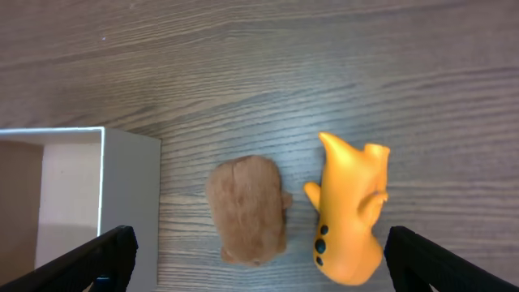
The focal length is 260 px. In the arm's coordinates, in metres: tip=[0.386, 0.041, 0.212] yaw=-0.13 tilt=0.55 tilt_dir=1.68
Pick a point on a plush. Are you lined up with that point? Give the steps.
Plush: pixel (249, 202)
Where the gripper would land: (284, 195)
Gap right in the image ≈ -0.028 m
Gap up in the image ≈ -0.002 m
Image right, in the arm's axes = (cos(yaw), sin(yaw)) = (cos(-0.13), sin(-0.13)) = (0.992, -0.130)
Image up, in the arm's axes = (-sin(yaw), cos(yaw)) = (0.130, 0.992)
Move = gap right × image right + gap up × image up = -0.028 × (0.992, -0.130) + (-0.002) × (0.130, 0.992) = (-0.028, 0.002) m
New position = tip + move = (0.386, 0.041) + (-0.028, 0.002) = (0.358, 0.043) m
Distance to move = √((-0.028)² + 0.002²) = 0.028 m
Lined up (within 0.02 m)? 0.028 ≥ 0.02, so no
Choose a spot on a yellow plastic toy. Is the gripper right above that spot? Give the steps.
Yellow plastic toy: pixel (349, 199)
Where the gripper would land: (284, 195)
Gap right in the image ≈ 0.061 m
Gap up in the image ≈ 0.001 m
Image right, in the arm's axes = (cos(yaw), sin(yaw)) = (cos(-0.13), sin(-0.13)) = (0.992, -0.130)
Image up, in the arm's axes = (-sin(yaw), cos(yaw)) = (0.130, 0.992)
Move = gap right × image right + gap up × image up = 0.061 × (0.992, -0.130) + 0.001 × (0.130, 0.992) = (0.061, -0.007) m
New position = tip + move = (0.386, 0.041) + (0.061, -0.007) = (0.447, 0.034) m
Distance to move = √(0.061² + (-0.007)²) = 0.061 m
Lined up (within 0.02 m)? 0.061 ≥ 0.02, so no
